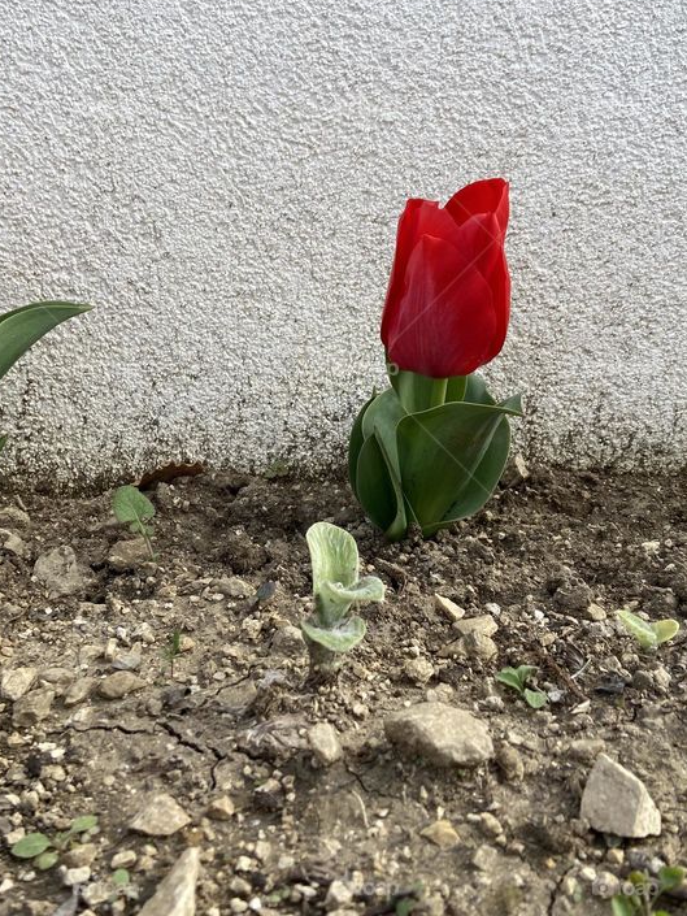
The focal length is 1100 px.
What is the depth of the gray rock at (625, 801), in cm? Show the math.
Endpoints: (604, 753), (605, 834)
Actual span ≈ 1.9 cm
Span in pixels = √((605 − 604)² + (834 − 753)²) = 81 px
Distance from the camera = focal length × actual span ÷ span in pixels = 1100 × 1.9 ÷ 81 = 25.8 cm
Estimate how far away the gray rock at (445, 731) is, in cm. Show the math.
Endpoints: (385, 718), (494, 754)
Actual span ≈ 3.0 cm
Span in pixels = √((494 − 385)² + (754 − 718)²) = 115 px
Distance from the camera = focal length × actual span ÷ span in pixels = 1100 × 3.0 ÷ 115 = 28.7 cm
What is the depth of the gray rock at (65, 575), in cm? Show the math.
Endpoints: (45, 552), (79, 594)
Actual span ≈ 2.0 cm
Span in pixels = √((79 − 45)² + (594 − 552)²) = 54 px
Distance from the camera = focal length × actual span ÷ span in pixels = 1100 × 2.0 ÷ 54 = 40.7 cm
